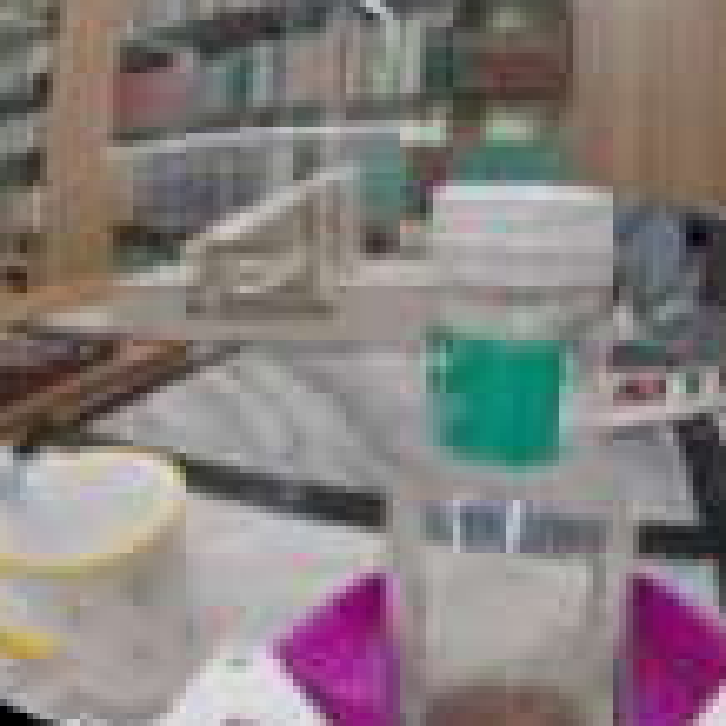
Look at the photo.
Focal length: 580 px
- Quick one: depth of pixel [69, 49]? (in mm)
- 2731 mm
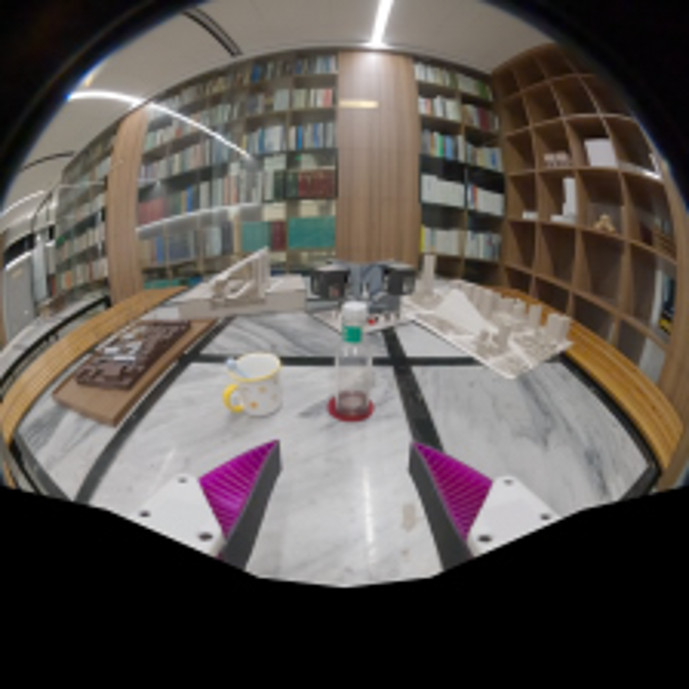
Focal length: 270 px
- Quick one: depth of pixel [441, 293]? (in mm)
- 1364 mm
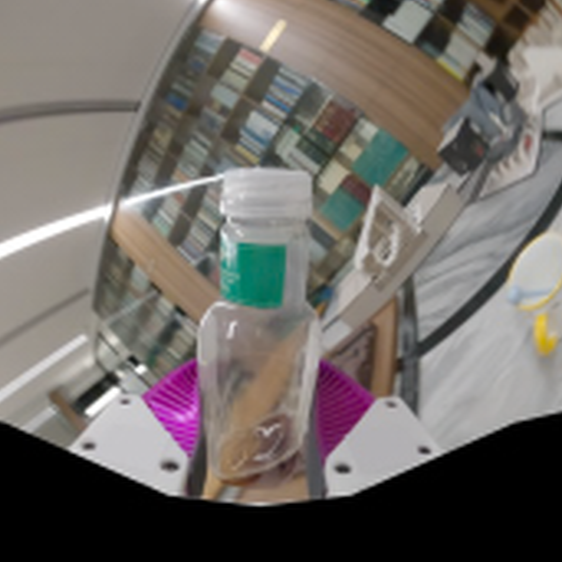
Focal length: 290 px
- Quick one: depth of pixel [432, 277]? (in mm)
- 672 mm
